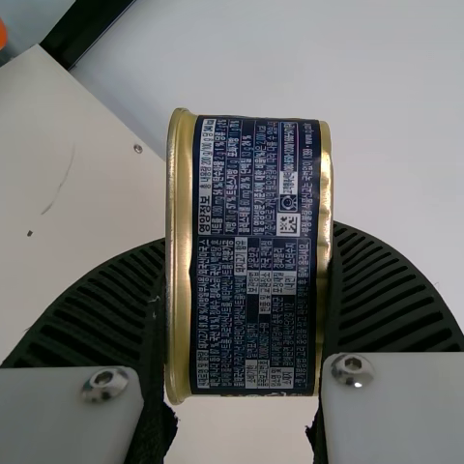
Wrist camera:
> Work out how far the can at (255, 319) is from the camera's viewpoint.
107mm
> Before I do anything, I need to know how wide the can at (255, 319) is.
46mm
